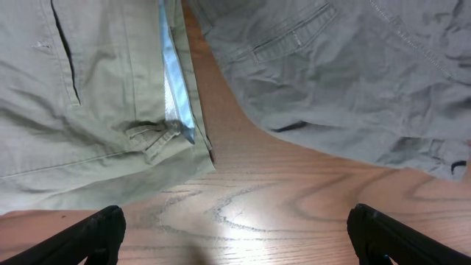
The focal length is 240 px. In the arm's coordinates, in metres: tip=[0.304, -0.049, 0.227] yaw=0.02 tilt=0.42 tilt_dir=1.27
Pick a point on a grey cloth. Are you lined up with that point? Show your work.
Grey cloth: pixel (346, 70)
Going straight down, the gripper lands at: (212, 146)
Offset right in the image ≈ 0.191 m
Offset up in the image ≈ 0.110 m
Image right, in the arm's axes = (cos(yaw), sin(yaw)) = (cos(0.02), sin(0.02)) = (1.000, 0.020)
Image up, in the arm's axes = (-sin(yaw), cos(yaw)) = (-0.020, 1.000)
Move = offset right · image right + offset up · image up = 0.191 · (1.000, 0.020) + 0.110 · (-0.020, 1.000) = (0.189, 0.114) m
Target = tip + move = (0.304, -0.049) + (0.189, 0.114) = (0.493, 0.065) m
Length of the move = √(0.189² + 0.114²) = 0.221 m
Lined up (within 0.02 m)? 0.221 ≥ 0.02, so no
